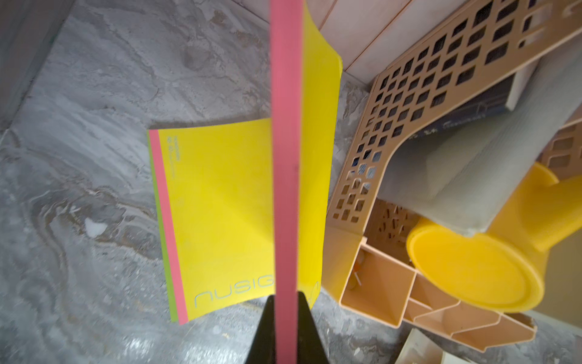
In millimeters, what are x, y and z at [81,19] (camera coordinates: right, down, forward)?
(-227, -175, 228)

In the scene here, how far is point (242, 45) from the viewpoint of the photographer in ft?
0.91

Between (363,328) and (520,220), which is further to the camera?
(363,328)

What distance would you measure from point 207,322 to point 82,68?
1.021ft

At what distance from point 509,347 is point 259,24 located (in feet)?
2.40

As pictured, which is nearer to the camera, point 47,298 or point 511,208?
point 511,208

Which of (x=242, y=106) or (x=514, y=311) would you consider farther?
(x=242, y=106)

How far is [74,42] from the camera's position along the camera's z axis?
224mm

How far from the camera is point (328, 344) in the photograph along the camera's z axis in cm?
29.8

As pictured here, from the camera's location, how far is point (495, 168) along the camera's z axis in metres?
0.14

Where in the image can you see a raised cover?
[317, 126]

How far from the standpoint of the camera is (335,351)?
30.1 cm

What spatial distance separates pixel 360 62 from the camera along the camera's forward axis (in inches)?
12.69

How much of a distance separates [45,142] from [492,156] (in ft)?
1.35

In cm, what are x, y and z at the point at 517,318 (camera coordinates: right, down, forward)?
(33.5, 17.8, 29.3)

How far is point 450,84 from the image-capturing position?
0.19 m

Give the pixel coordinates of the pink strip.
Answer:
(285, 126)

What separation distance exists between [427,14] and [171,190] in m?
0.36

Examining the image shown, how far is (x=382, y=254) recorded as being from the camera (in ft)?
0.71
